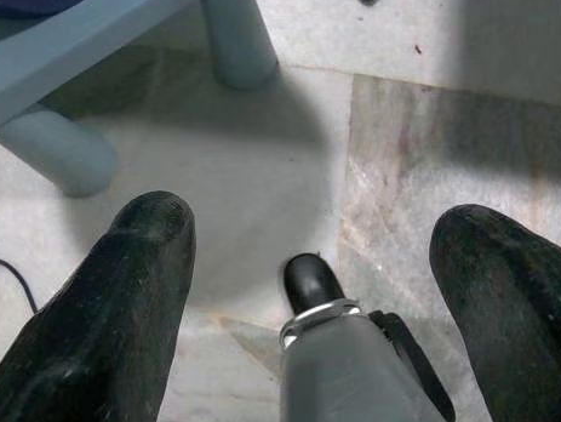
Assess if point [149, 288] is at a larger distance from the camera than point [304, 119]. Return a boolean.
false
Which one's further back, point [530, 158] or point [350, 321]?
point [530, 158]
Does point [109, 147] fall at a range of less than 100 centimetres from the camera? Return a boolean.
true
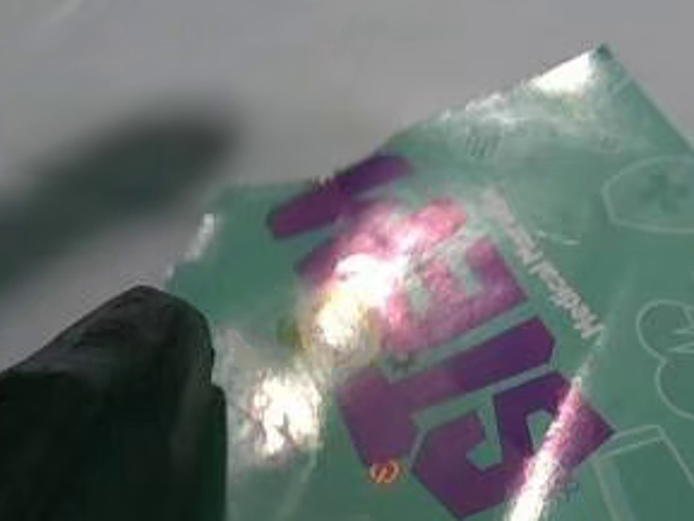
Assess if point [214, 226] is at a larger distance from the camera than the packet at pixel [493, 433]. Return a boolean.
true
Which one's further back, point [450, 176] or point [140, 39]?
point [140, 39]
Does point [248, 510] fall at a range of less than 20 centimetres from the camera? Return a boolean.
true
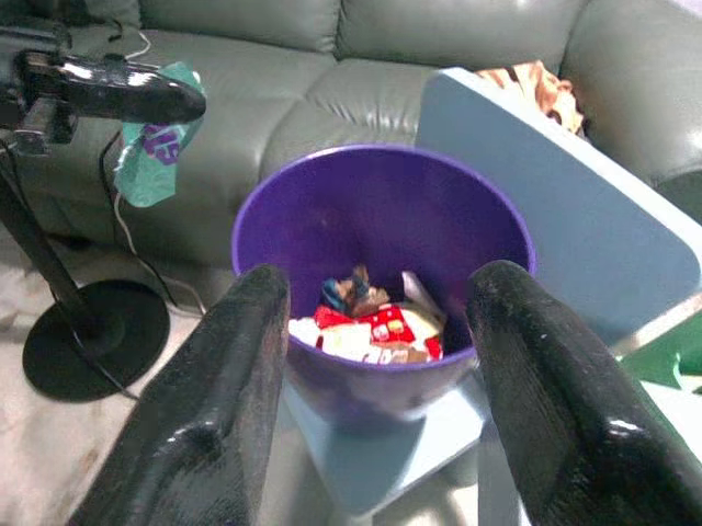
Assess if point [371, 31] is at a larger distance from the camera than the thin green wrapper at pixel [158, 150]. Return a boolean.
true
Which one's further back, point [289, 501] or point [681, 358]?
point [289, 501]
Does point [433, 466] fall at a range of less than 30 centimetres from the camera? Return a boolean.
false
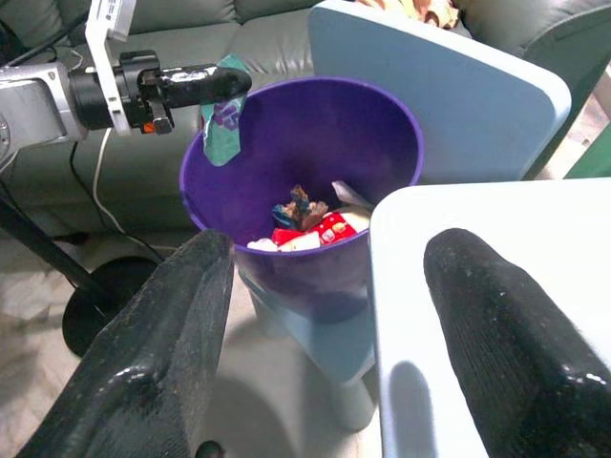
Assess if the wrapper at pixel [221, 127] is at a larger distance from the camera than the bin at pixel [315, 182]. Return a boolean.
false
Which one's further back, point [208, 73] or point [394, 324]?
point [208, 73]
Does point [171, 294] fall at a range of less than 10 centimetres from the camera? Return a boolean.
true
